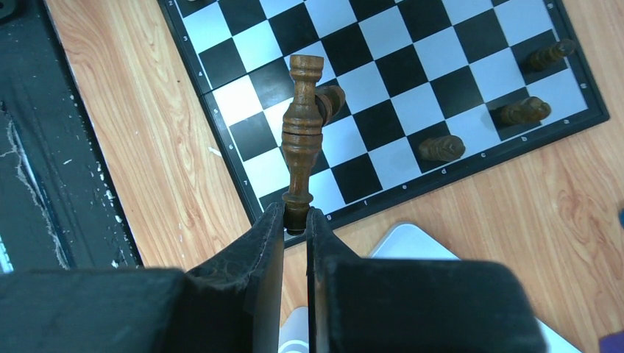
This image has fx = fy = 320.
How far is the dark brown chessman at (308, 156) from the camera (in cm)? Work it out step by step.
True size ≈ 7.5 cm
Opposite edges: (299, 233), (320, 57)
Size in pixels = √((320 − 299)² + (233 − 57)²) = 177 px
Depth = focal length × true size / size in pixels = 320 × 7.5 / 177 = 13.6 cm
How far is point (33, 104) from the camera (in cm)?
29.0
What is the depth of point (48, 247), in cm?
29.3
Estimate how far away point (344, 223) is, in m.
0.252
